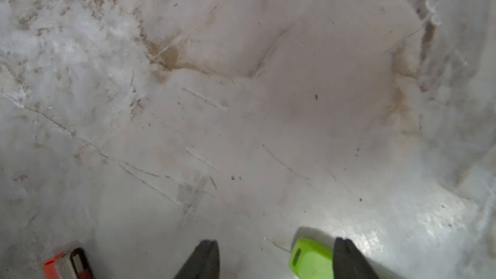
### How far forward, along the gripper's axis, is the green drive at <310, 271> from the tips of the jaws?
Close to 2.4 centimeters.

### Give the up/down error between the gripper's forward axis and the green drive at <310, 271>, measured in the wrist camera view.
About 4.5 centimeters down.

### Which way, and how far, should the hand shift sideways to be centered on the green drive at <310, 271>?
About 1.6 centimeters to the right.

